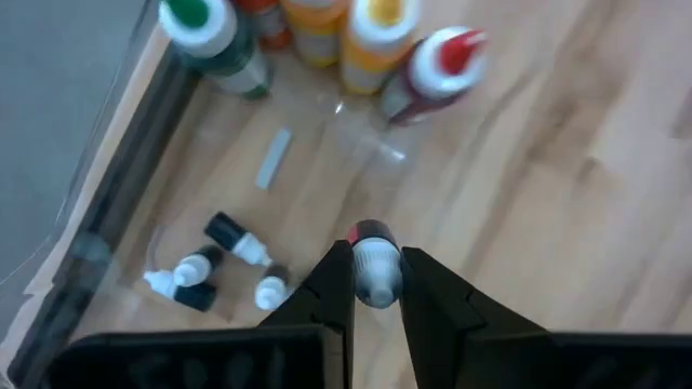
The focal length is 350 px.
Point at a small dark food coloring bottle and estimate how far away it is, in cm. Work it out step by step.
Location: (196, 296)
Edges: (144, 274), (213, 300)
Apparent span = √((213 − 144)² + (300 − 274)²) = 74 px
Real span ≈ 5.0 cm
Distance = focal length × real span ÷ apparent span = 350 × 5.0 ÷ 74 = 23.6 cm
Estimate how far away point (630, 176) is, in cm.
26.1
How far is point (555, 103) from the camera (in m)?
0.253
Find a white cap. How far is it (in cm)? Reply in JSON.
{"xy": [270, 290], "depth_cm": 21.6}
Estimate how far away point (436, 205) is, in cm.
25.6
